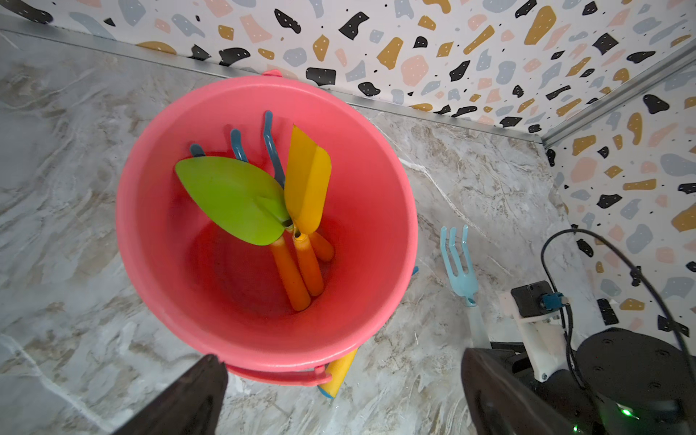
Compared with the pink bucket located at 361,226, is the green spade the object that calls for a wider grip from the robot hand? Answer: no
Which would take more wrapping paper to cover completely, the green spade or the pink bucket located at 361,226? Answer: the pink bucket
